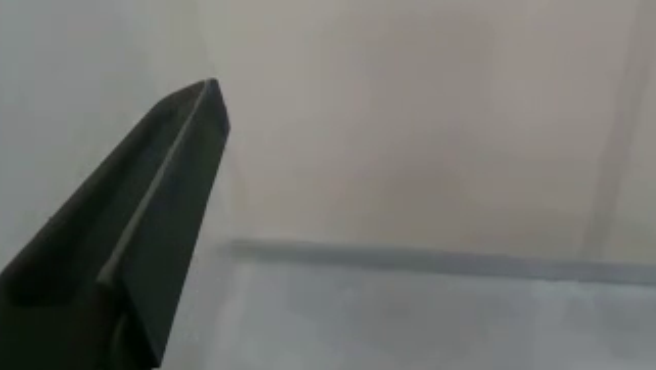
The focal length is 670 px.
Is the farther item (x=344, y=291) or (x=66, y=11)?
(x=344, y=291)

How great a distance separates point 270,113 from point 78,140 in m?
0.179

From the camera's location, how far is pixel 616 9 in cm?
48.8

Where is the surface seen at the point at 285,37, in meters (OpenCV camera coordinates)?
(-0.036, -0.126, 0.566)

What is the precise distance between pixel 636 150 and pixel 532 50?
0.516 ft

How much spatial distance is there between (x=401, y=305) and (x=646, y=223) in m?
0.315

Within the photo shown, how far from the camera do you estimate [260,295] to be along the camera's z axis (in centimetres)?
86.5

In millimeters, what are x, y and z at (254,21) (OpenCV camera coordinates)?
(-61, -137, 559)

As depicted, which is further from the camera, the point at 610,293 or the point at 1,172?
the point at 610,293

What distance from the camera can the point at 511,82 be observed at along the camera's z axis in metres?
0.560

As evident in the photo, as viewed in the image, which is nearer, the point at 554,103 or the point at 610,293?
the point at 554,103

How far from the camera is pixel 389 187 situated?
683 mm

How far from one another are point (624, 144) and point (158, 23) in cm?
43.1

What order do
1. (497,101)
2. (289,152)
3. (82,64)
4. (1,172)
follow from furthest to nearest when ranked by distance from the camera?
(289,152) → (497,101) → (82,64) → (1,172)

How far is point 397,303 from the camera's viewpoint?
32.97 inches

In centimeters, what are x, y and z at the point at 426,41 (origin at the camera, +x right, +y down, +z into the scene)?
(8.2, -12.0, 54.4)

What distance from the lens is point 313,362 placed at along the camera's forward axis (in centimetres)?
79.8

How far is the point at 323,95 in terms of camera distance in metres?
0.606

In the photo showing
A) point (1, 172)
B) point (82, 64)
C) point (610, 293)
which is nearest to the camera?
point (1, 172)

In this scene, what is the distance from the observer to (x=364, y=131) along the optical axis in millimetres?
632

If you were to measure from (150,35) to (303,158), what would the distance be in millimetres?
185

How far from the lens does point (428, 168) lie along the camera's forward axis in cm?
65.4

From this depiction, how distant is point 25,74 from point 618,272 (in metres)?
0.679
